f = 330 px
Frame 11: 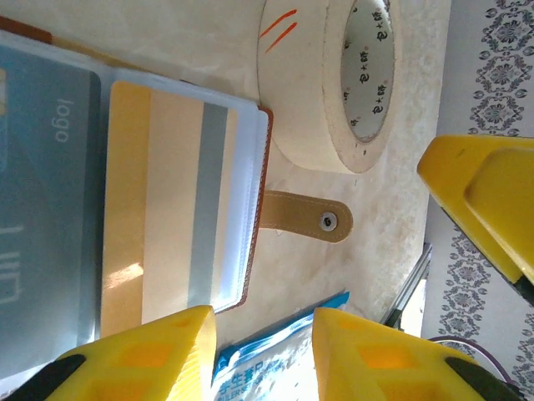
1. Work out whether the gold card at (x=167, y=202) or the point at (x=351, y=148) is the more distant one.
the point at (x=351, y=148)
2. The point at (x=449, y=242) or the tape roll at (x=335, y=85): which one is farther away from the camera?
the point at (x=449, y=242)
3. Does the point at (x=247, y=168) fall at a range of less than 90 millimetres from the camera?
nope
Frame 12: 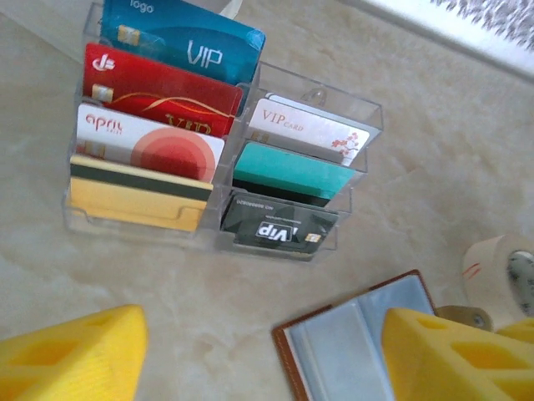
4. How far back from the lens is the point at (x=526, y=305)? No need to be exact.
~369 millimetres
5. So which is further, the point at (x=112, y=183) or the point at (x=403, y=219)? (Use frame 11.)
the point at (x=403, y=219)
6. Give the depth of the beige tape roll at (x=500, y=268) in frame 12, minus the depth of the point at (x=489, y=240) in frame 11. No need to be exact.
214 millimetres
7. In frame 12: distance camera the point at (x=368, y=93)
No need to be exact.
~409 millimetres
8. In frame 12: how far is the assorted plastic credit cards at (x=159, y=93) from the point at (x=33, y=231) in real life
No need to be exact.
~123 millimetres
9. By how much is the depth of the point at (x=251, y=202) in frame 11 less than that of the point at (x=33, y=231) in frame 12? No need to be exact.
55 millimetres
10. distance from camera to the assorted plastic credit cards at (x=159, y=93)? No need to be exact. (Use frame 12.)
~193 millimetres
